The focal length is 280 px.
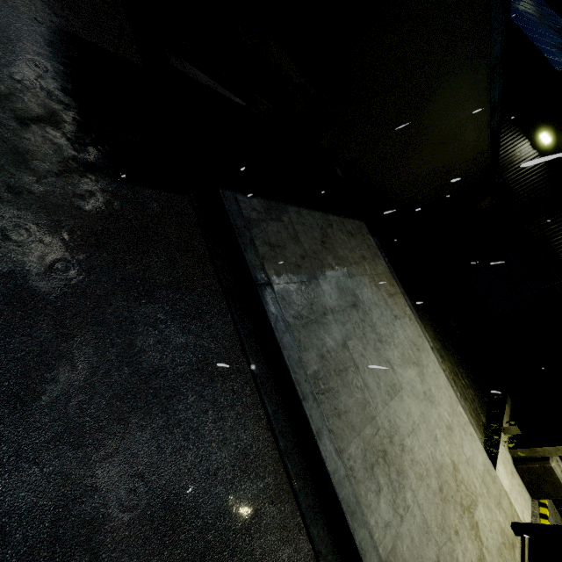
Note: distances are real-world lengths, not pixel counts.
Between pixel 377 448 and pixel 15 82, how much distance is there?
6785mm

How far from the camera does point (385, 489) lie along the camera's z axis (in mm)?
3975

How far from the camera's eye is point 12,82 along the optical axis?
3.30 meters

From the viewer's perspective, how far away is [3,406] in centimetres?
209

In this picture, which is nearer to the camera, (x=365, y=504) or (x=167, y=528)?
(x=167, y=528)

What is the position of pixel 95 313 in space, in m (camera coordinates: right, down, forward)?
(-1.84, 0.32, 2.78)

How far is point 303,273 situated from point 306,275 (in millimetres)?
67

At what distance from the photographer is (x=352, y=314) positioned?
5.58 metres

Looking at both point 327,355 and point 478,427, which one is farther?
point 478,427

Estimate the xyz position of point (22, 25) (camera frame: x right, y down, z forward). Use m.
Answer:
(-3.46, -3.42, 3.76)

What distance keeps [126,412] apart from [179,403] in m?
0.51

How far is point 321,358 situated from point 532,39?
10810 millimetres

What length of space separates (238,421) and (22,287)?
2509 millimetres

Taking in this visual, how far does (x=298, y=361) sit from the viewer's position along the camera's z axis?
3943mm

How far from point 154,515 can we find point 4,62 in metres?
5.20

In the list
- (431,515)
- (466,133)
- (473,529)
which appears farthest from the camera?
(466,133)

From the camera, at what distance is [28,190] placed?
2883 millimetres

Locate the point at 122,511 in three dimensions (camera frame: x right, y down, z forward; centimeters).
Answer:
(-128, 186, 226)

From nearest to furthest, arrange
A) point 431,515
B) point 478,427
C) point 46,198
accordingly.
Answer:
point 46,198 → point 431,515 → point 478,427

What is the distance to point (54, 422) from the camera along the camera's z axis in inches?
87.9

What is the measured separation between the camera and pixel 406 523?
3.95 m

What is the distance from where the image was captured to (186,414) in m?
2.92

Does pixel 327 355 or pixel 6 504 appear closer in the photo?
pixel 6 504
